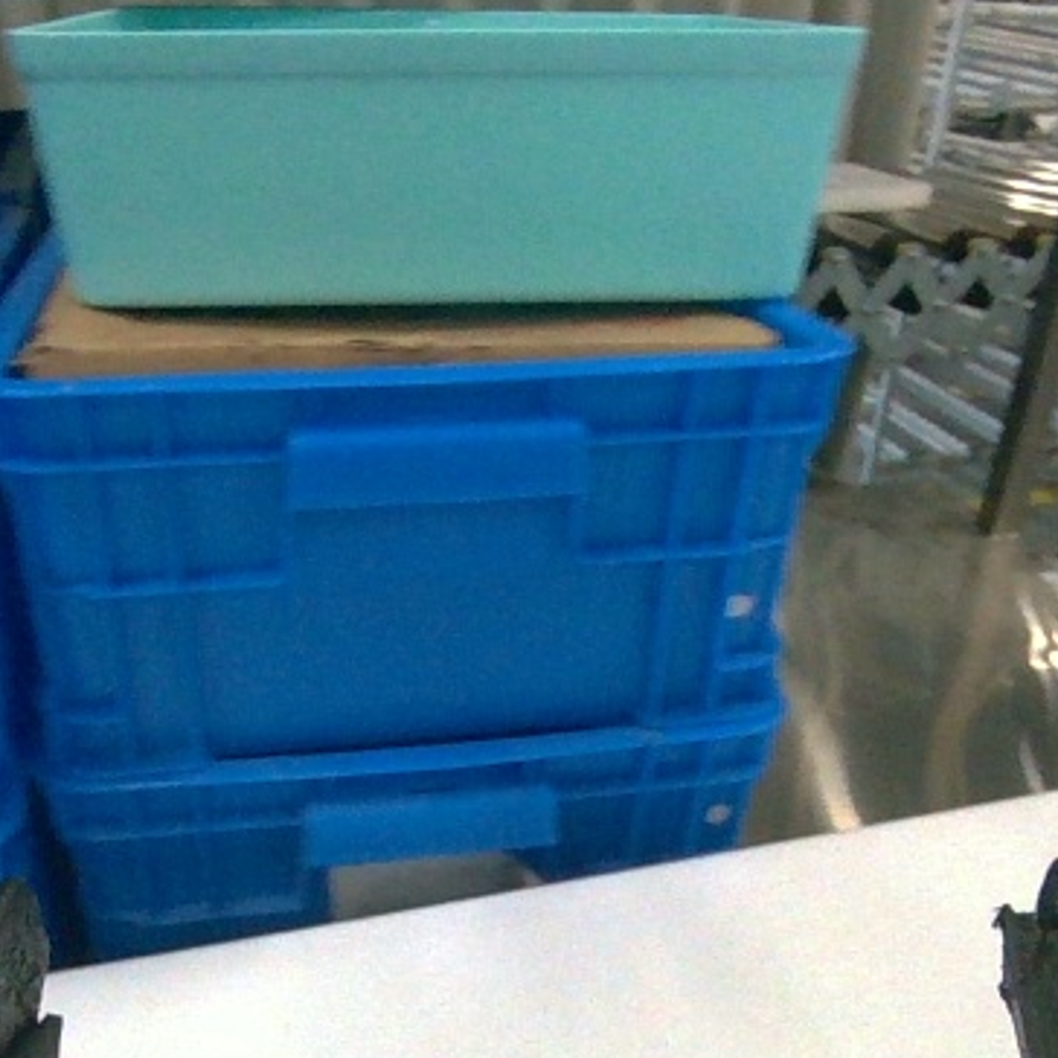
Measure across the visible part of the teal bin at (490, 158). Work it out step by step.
Real size ≈ 30.3 cm
Endpoints: (42, 158), (829, 158)
Size in the image = 829 − 42 = 787 px
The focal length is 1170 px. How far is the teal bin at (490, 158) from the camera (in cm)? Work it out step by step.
Depth = focal length × real size ÷ size in the image = 1170 × 30.3 ÷ 787 = 45.0 cm
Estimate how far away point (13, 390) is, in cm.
37.8
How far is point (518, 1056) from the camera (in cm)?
41.2
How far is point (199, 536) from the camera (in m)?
0.416
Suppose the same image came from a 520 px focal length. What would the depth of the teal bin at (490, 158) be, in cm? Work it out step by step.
Depth = focal length × real size ÷ size in the image = 520 × 30.3 ÷ 787 = 20.0 cm
